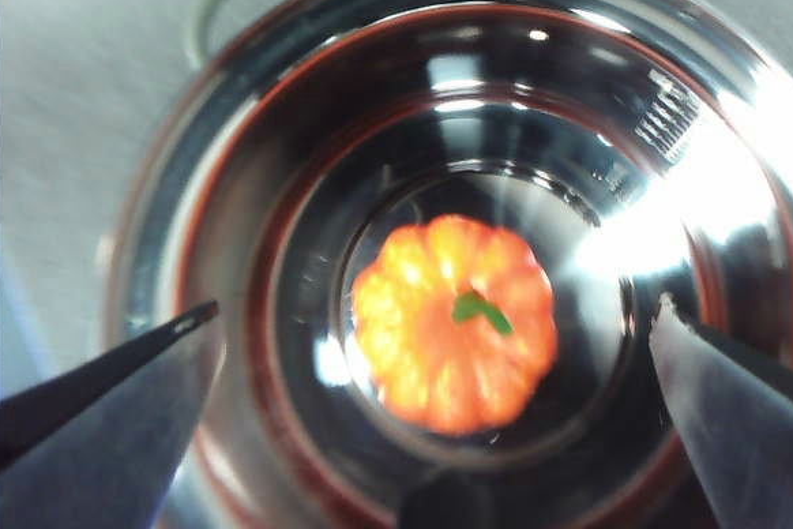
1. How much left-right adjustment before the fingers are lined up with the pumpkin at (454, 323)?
Probably 0.6 centimetres right.
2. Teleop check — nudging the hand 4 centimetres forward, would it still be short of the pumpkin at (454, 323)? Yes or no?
Yes.
